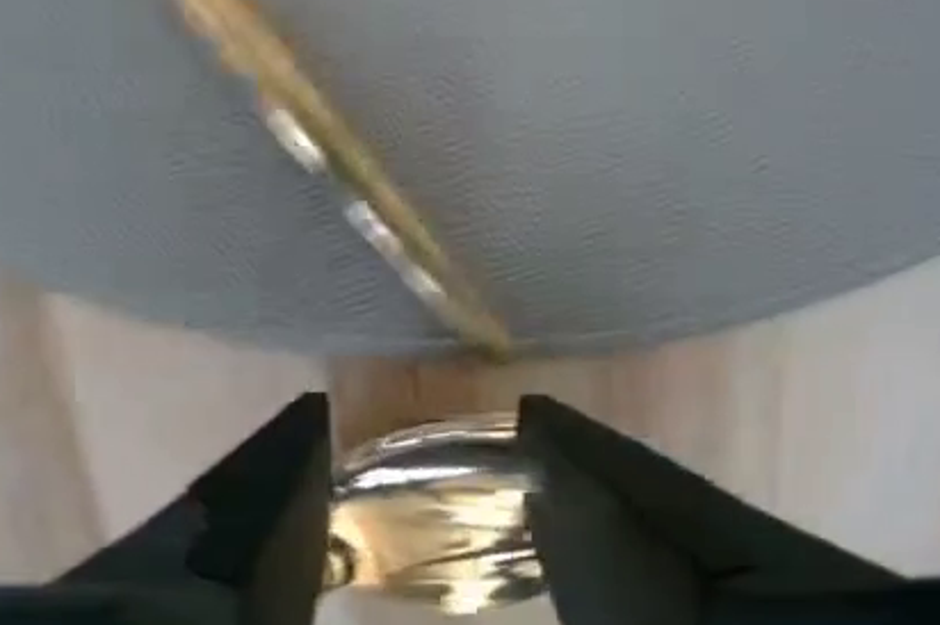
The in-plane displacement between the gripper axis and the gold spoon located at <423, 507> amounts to 2 mm to the left and 12 mm down.
